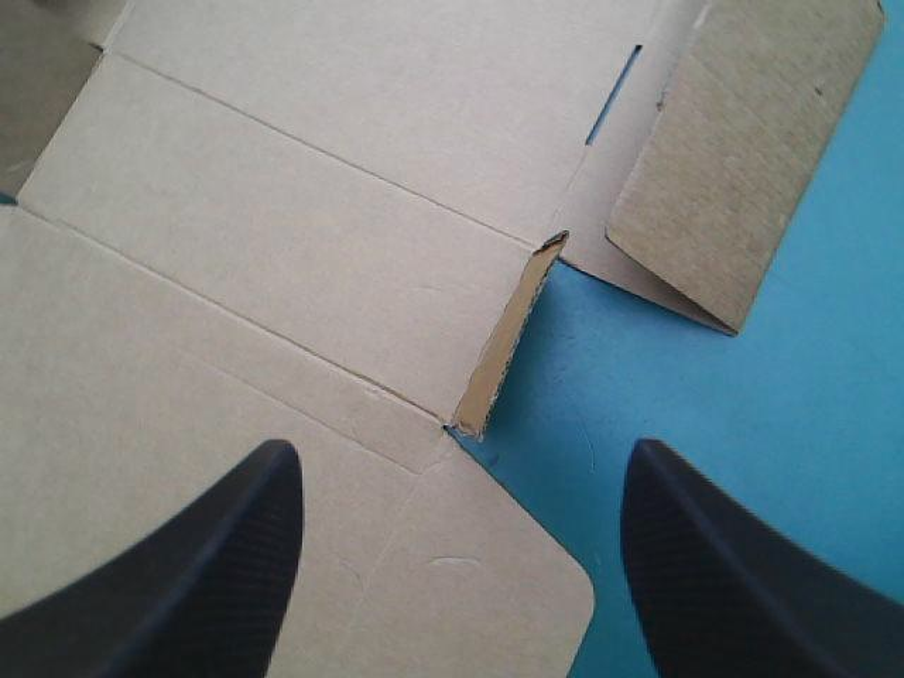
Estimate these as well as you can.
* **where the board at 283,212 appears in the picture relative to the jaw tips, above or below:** above
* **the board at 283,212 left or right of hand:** left
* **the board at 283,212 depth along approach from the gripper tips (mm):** 266
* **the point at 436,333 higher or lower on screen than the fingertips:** higher
